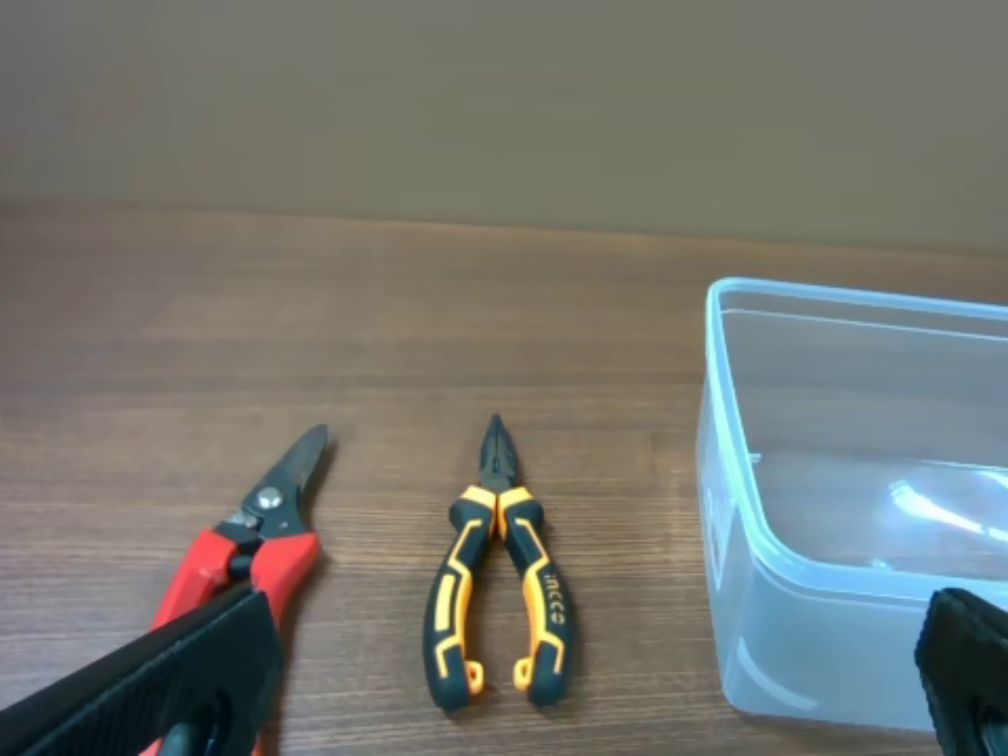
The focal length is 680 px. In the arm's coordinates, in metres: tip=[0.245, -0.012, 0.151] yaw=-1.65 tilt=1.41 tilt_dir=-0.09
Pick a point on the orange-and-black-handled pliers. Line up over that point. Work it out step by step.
Orange-and-black-handled pliers: pixel (492, 511)
Where the gripper would land: below the image
Gap right in the image: about -0.037 m
Gap up in the image: about 0.157 m
Image right, in the arm's axes = (cos(yaw), sin(yaw)) = (cos(-1.65), sin(-1.65)) = (-0.079, -0.997)
Image up, in the arm's axes = (-sin(yaw), cos(yaw)) = (0.997, -0.079)
Move = gap right * image right + gap up * image up = -0.037 * (-0.079, -0.997) + 0.157 * (0.997, -0.079) = (0.159, 0.024) m
Goal = tip + move = (0.245, -0.012) + (0.159, 0.024) = (0.404, 0.012) m
Distance to move = sqrt(0.159^2 + 0.024^2) = 0.161 m
Lined up before moving (within 0.02 m)? 0.161 >= 0.02, so no
